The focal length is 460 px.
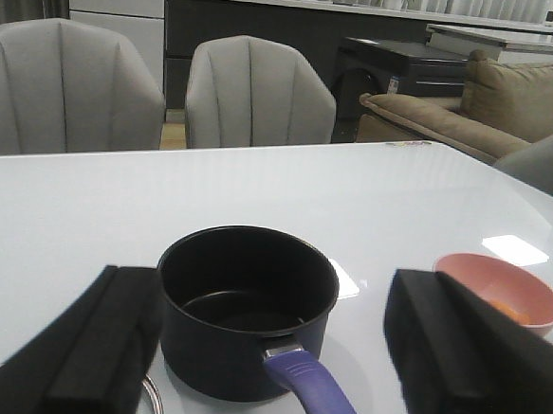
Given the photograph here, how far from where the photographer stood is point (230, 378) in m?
0.40

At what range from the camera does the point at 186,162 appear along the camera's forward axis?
876 mm

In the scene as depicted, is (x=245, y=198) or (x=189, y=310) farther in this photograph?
(x=245, y=198)

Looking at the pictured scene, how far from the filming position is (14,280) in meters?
0.52

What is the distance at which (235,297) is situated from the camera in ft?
1.73

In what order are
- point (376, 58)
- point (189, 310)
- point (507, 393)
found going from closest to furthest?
point (507, 393)
point (189, 310)
point (376, 58)

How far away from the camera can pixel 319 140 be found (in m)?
1.45

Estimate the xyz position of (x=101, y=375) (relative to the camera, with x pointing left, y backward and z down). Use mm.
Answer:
(28, -75, 27)

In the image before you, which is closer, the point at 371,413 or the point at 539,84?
the point at 371,413

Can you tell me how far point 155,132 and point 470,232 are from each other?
0.85 meters

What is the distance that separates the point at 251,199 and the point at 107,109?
0.70 m

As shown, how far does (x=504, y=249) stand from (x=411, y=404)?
711 millimetres

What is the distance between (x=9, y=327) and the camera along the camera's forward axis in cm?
45.6

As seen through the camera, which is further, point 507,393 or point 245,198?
point 245,198

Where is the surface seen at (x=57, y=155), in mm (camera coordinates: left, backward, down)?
(392, -832, -92)

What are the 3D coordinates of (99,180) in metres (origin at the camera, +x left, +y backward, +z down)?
(0.292, -0.767, -0.044)

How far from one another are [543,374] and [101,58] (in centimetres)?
134.9

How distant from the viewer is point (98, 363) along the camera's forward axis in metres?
0.08

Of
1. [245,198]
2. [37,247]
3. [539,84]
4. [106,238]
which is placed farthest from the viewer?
[539,84]

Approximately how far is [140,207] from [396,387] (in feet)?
1.44

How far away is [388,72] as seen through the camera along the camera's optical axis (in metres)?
2.13

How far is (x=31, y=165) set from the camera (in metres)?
0.79

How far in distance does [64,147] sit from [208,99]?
16.55 inches
